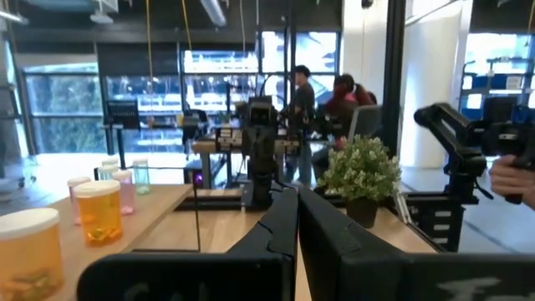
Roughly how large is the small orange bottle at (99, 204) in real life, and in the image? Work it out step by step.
True size ≈ 7.2 cm
Edges: (96, 182), (107, 243)
Size in the image = √((107 - 96)² + (243 - 182)²) = 62 px
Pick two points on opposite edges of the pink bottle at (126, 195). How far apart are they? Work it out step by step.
True size ≈ 6.4 cm
Edges: (121, 171), (130, 213)
Size in the image = √((130 - 121)² + (213 - 171)²) = 43 px
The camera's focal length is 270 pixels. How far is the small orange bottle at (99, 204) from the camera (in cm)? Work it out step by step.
Depth = focal length × true size / size in the image = 270 × 7.2 / 62 = 31.4 cm
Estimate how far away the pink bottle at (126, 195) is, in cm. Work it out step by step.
Depth = focal length × true size / size in the image = 270 × 6.4 / 43 = 40.2 cm
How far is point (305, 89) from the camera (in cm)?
300.6
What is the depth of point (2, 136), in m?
3.548
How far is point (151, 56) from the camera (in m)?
4.261
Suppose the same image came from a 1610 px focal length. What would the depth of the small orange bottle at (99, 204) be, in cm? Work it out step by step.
Depth = focal length × true size / size in the image = 1610 × 7.2 / 62 = 187.0 cm
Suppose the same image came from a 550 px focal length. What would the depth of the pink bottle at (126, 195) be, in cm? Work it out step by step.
Depth = focal length × true size / size in the image = 550 × 6.4 / 43 = 81.9 cm
